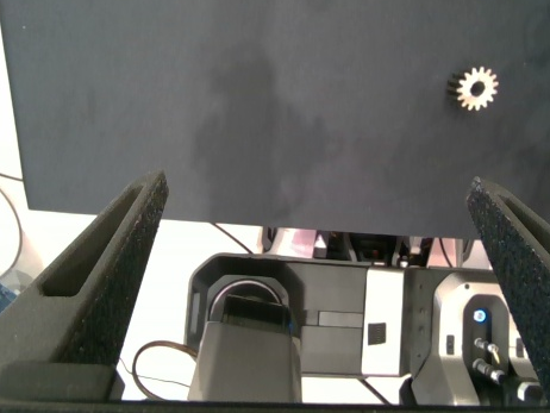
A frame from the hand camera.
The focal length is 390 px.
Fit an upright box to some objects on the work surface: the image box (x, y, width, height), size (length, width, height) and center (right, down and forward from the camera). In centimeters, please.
1. small metal gear: [448, 67, 51, 44], [4.8, 3.9, 2.4], [20.1, -12.1, 38.3] cm

